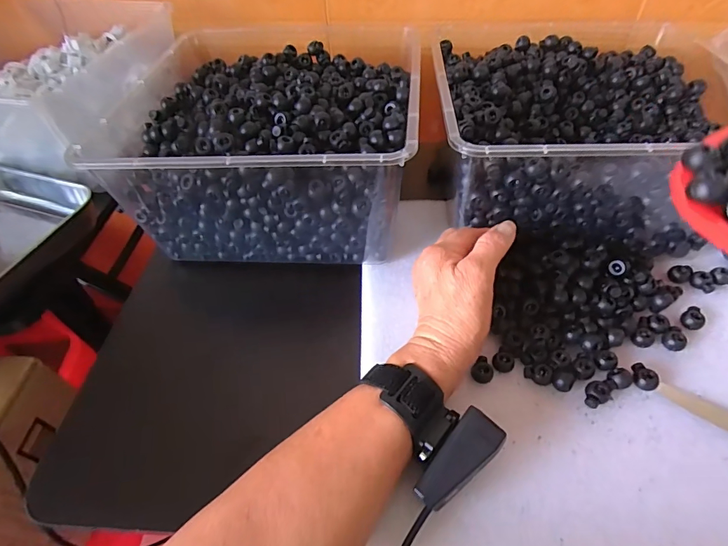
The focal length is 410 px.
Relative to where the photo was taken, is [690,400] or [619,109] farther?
[619,109]

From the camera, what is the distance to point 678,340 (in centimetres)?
35.4

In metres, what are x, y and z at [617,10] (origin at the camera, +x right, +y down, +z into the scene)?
(0.362, -0.376, 0.584)

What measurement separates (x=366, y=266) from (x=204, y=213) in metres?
0.168

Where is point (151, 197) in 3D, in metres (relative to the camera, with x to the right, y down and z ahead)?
(-0.198, -0.071, 0.380)

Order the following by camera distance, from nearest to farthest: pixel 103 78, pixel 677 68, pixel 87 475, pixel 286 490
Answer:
pixel 286 490 < pixel 87 475 < pixel 677 68 < pixel 103 78

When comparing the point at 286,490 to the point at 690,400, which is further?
the point at 690,400

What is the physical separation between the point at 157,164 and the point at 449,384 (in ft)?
0.931

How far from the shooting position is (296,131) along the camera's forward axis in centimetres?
38.6

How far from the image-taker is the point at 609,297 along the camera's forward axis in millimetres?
367

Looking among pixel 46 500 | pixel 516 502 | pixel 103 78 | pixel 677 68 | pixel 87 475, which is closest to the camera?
pixel 516 502

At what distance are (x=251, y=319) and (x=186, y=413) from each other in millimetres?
145

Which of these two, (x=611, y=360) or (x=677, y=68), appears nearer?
(x=611, y=360)

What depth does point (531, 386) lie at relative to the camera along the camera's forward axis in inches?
13.38

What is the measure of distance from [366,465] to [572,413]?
0.179 metres

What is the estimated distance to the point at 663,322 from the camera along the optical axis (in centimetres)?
36.5

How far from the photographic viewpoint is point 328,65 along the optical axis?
0.508 meters

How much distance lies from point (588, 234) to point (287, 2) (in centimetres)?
53.4

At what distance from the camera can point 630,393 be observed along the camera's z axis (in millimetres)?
334

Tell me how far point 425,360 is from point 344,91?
0.299 metres

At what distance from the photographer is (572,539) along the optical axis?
0.888 ft

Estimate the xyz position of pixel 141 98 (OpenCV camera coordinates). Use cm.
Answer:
(-32.1, -25.3, 59.0)

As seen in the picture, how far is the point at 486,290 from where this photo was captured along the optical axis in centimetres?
30.1
